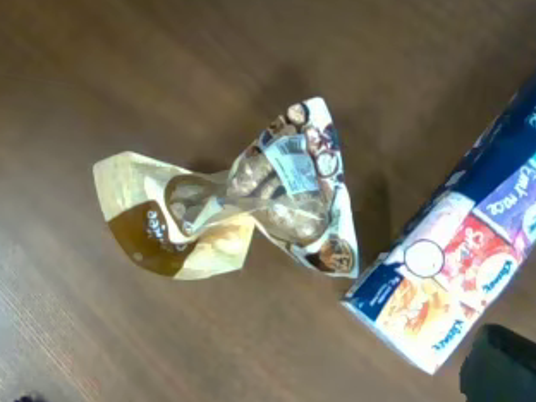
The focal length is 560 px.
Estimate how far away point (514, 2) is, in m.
0.493
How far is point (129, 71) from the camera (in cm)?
52.6
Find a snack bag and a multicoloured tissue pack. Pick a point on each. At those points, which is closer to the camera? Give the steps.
Snack bag: pixel (181, 215), depth: about 44.2 cm
Multicoloured tissue pack: pixel (421, 294), depth: about 39.7 cm
Depths: 39.7 < 44.2
Answer: multicoloured tissue pack
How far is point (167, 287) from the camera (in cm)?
47.9
